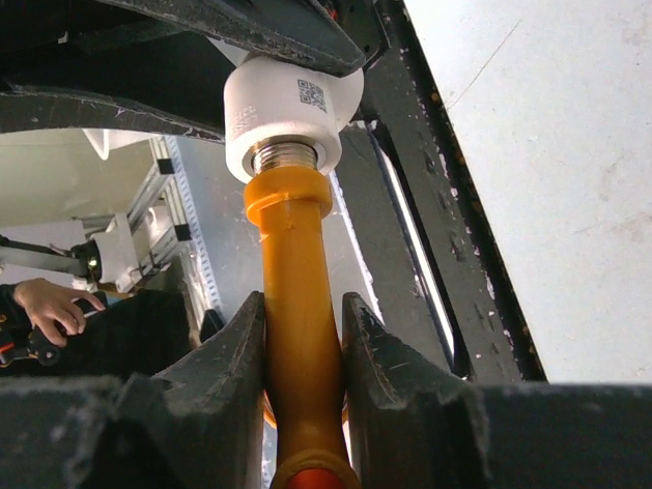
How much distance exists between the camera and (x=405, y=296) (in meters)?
0.396

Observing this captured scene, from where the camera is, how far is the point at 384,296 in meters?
0.417

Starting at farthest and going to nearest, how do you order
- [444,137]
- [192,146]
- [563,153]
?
[192,146], [444,137], [563,153]

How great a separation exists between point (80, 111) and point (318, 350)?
0.370 ft

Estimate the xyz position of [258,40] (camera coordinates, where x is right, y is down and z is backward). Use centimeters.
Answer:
(-2.0, -6.0, -13.1)

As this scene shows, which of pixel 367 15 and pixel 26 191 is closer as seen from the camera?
pixel 367 15

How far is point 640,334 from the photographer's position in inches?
10.50

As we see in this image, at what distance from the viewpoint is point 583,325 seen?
0.291m

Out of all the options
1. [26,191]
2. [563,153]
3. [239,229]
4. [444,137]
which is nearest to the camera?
[563,153]

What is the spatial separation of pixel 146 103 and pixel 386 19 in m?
0.280

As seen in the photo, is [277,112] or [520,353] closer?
[277,112]

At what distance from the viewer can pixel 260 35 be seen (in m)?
0.129

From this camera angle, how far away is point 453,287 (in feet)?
1.181

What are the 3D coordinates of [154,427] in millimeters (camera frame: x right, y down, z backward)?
(-17, 18, -43)

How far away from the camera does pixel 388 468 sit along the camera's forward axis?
0.061 meters

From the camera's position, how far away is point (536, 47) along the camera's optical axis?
0.285 meters

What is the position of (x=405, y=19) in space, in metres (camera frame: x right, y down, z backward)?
(0.064, -0.182, -0.360)

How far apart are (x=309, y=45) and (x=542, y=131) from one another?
21.3 cm

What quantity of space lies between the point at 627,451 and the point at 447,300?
348 mm

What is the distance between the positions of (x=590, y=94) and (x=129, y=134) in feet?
2.204

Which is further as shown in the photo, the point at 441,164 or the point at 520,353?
the point at 441,164

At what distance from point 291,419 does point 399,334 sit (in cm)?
31.6

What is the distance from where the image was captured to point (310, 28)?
0.140 meters
